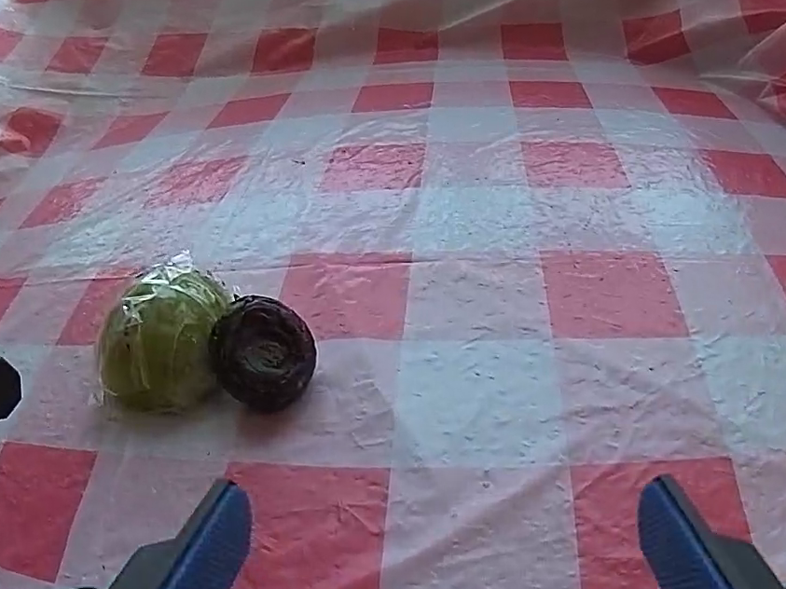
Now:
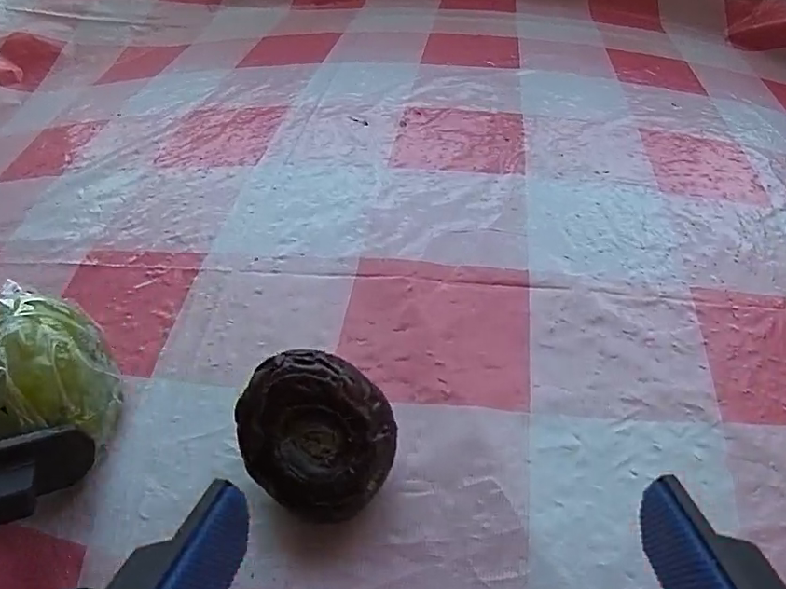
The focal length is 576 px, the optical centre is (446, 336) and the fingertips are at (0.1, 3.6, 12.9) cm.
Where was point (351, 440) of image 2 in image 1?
[292, 352]
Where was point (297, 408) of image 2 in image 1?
[258, 328]
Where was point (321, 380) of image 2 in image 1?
[276, 312]
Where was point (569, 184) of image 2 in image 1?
[453, 190]
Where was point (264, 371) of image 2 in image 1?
[238, 305]
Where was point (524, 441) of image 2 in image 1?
[396, 357]
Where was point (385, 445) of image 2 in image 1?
[310, 361]
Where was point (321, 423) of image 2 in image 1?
[273, 340]
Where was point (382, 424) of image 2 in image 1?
[310, 347]
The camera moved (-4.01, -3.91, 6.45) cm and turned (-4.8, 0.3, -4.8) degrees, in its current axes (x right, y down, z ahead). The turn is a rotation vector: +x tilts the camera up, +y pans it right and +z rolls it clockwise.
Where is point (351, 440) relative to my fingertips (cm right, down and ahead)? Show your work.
Same point in image 1: (292, 352)
Lens distortion: small
With the camera's turn undone = (292, 352) rotated by (4.8, -0.3, 4.8) degrees = (290, 291)
Parallax in y = 291 − 440 = -149 px
Pixels from centre = 291 − 336 = -45 px
Depth = (focal length × move down − pixels from centre × move ahead) ÷ parallax = (576 × (-3.91) − (-45) × 6.45) ÷ (-149) = (-2252.16 − (-290.25)) ÷ (-149) = -1961.91 ÷ (-149) = 13.2 cm
Right of the camera = (x − centre x) × depth ÷ focal length = (351 − 446) × 13.2 ÷ 576 = -2.2 cm
Down from the camera = (y − centre y) × depth ÷ focal length = (440 − 336) × 13.2 ÷ 576 = 2.4 cm
From the fingertips = (right, down, depth) − fingertips = (-2.2, 2.4, 13.2) − (0.1, 3.6, 12.9) = (-2.3, -1.2, 0.3) cm
Between the fingers? maybe
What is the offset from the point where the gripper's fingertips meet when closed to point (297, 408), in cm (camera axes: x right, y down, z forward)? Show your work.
Same point in image 1: (258, 328)
Lens distortion: small
With the camera's turn undone = (258, 328) rotated by (4.8, -0.3, 4.8) degrees = (257, 264)
Parallax in y = 264 − 408 = -144 px
Pixels from centre = 264 − 336 = -72 px
Depth = (focal length × move down − pixels from centre × move ahead) ÷ parallax = (576 × (-3.91) − (-72) × 6.45) ÷ (-144) = (-2252.16 − (-464.4)) ÷ (-144) = -1787.76 ÷ (-144) = 12.4 cm
Right of the camera = (x − centre x) × depth ÷ focal length = (297 − 446) × 12.4 ÷ 576 = -3.2 cm
Down from the camera = (y − centre y) × depth ÷ focal length = (408 − 336) × 12.4 ÷ 576 = 1.6 cm
From the fingertips = (right, down, depth) − fingertips = (-3.2, 1.6, 12.4) − (0.1, 3.6, 12.9) = (-3.3, -2.0, -0.5) cm
Between the fingers? no
